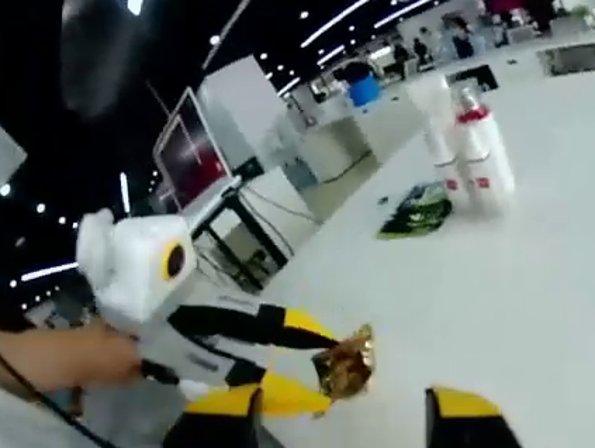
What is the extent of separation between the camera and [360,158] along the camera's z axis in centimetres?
389.0

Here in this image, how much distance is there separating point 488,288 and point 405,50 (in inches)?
209.65

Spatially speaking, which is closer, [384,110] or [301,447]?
[301,447]

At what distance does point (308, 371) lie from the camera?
0.292m

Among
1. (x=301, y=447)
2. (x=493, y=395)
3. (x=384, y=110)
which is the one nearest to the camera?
(x=493, y=395)

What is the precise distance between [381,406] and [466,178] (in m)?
0.269

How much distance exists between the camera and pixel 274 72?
196.76 inches

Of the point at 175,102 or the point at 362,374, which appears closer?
the point at 362,374

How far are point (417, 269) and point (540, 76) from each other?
2217 mm

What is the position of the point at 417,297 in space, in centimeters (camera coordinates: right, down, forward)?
(12.5, 7.6, 28.3)

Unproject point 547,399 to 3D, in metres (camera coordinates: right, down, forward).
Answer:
(0.160, 0.111, 0.113)

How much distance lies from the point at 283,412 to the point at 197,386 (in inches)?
2.22

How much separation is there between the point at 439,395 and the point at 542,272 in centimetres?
20.7

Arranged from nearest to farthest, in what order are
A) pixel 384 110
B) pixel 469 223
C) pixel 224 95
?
pixel 469 223 → pixel 384 110 → pixel 224 95

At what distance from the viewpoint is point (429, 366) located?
0.204 metres

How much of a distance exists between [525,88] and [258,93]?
4.367 metres

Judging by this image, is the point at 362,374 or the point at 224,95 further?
the point at 224,95

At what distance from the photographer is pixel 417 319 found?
259 millimetres

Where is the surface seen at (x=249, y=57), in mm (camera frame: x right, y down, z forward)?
(-895, -2850, 4418)

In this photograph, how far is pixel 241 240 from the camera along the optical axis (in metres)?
2.292

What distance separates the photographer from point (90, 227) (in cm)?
15.1

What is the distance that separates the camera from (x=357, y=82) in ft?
9.360

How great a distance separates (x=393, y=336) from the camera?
26.0cm
